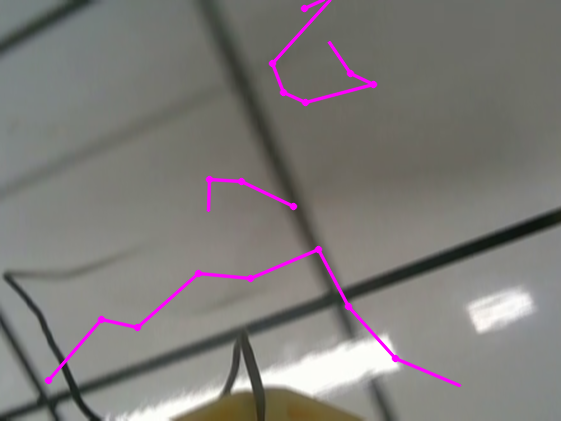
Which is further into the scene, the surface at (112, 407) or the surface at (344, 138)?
The surface at (112, 407).
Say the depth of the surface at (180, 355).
149 mm.
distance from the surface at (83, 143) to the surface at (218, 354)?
72 mm.
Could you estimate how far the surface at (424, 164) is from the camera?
132 mm.
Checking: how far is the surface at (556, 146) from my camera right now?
129 mm.
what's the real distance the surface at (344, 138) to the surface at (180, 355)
80 mm.
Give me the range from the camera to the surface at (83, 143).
138 mm.
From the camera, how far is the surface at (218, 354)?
148 mm.
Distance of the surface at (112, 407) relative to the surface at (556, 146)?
147 mm.
